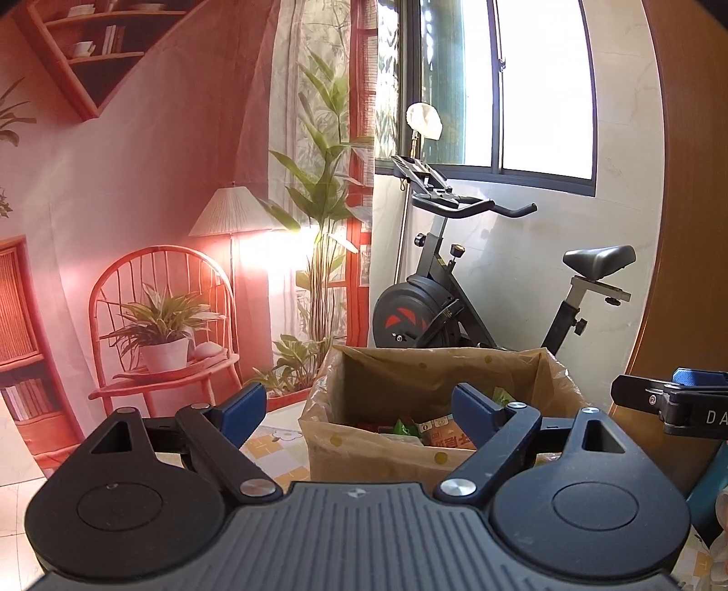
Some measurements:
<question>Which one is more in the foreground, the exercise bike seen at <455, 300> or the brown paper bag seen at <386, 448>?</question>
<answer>the brown paper bag</answer>
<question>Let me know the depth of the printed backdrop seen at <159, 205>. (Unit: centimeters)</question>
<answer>67.8 centimeters</answer>
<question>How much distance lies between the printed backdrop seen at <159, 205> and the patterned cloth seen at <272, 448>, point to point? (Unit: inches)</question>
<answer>23.5 inches</answer>
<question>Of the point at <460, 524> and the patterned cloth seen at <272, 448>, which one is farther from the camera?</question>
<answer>the patterned cloth seen at <272, 448></answer>
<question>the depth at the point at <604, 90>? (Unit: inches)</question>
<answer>32.5 inches</answer>
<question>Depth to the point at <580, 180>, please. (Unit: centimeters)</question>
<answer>108.9 centimeters</answer>
